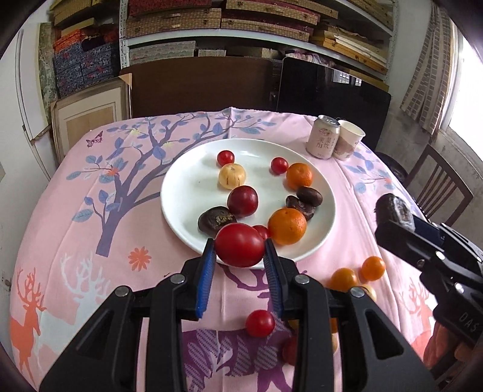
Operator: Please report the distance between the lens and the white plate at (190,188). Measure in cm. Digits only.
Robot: 28.0
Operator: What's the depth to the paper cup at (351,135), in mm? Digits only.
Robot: 343
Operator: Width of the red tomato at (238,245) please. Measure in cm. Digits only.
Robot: 3.0
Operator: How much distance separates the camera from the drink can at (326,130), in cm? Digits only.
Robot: 34.3
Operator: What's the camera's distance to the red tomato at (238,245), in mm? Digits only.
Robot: 106
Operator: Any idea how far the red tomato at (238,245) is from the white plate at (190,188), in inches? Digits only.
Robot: 7.7
